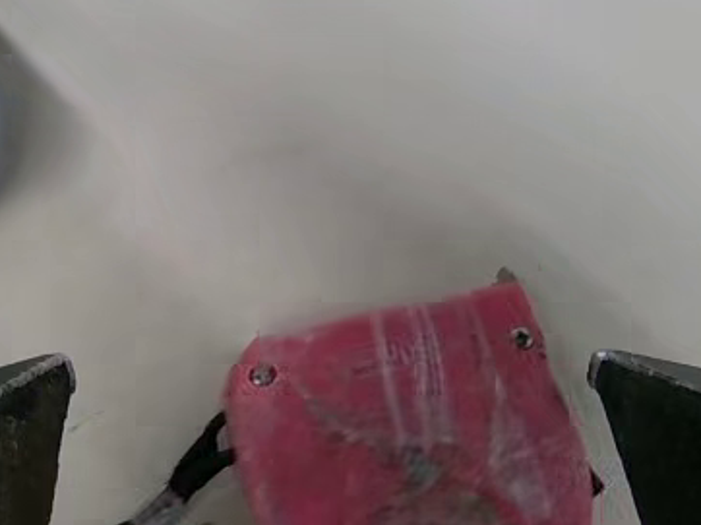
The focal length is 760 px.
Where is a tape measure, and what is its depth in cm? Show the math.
Pixel: (415, 487)
Edges: (255, 519), (579, 441)
Span in the image = sqrt((579 - 255)^2 + (519 - 441)^2) = 333 px
Physical span ≈ 5.3 cm
Depth = focal length * physical span / span in the image = 760 * 5.3 / 333 = 12.1 cm
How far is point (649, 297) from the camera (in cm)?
14.4
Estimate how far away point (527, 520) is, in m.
0.116
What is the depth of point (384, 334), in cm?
12.8
